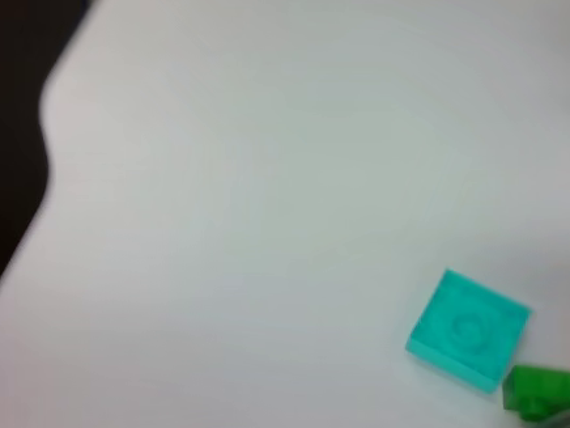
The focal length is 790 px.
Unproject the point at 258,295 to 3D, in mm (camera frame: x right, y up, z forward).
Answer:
(-9, -29, 279)

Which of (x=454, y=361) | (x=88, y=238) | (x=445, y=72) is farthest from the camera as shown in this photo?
(x=445, y=72)

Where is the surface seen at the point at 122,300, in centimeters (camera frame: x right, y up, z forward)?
(-5.6, -3.0, 27.7)

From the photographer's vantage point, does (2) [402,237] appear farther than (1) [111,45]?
No

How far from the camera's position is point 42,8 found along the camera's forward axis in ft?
2.421

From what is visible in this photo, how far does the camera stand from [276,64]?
1.130 ft

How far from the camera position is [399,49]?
0.351 m

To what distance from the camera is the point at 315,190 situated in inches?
12.03

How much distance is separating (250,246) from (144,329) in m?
0.048

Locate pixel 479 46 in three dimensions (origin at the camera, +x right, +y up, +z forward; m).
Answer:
(0.087, 0.075, 0.353)

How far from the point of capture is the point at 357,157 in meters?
0.315

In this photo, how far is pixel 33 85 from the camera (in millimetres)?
781

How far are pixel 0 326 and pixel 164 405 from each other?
0.207ft

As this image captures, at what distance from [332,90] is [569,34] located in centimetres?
11.5

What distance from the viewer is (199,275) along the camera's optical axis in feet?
0.929

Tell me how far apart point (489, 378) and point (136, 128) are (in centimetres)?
16.8

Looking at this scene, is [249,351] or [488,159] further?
[488,159]

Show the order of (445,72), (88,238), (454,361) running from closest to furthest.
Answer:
1. (454,361)
2. (88,238)
3. (445,72)

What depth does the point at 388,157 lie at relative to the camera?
0.316 metres

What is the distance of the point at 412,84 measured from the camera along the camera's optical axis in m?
0.339

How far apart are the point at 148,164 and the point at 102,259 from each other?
4.6cm

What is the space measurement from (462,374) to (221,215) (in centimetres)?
10.5

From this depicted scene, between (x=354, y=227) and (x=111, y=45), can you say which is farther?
(x=111, y=45)
